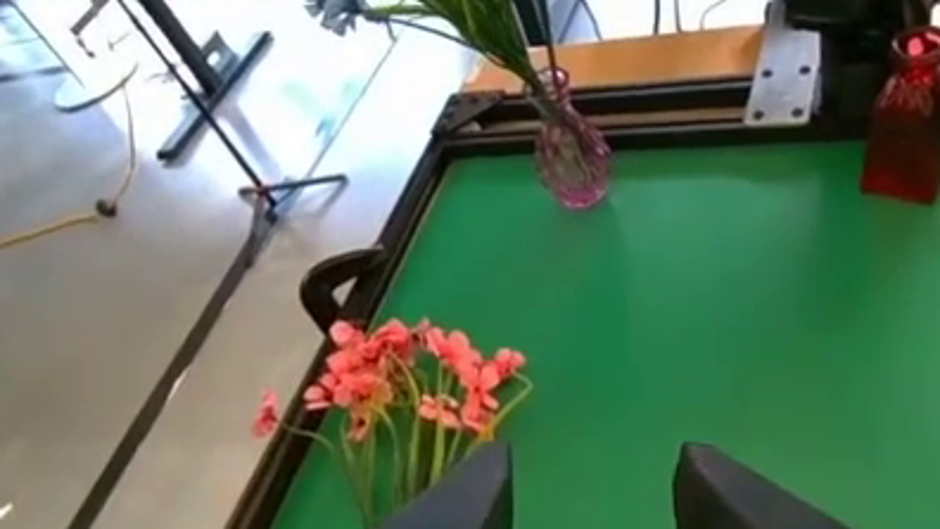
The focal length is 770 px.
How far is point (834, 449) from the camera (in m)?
0.445
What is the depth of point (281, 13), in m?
3.232
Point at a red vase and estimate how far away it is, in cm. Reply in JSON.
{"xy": [910, 148], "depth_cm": 51.4}
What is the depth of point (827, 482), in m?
0.434
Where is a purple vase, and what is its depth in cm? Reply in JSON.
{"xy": [573, 150], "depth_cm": 59.6}
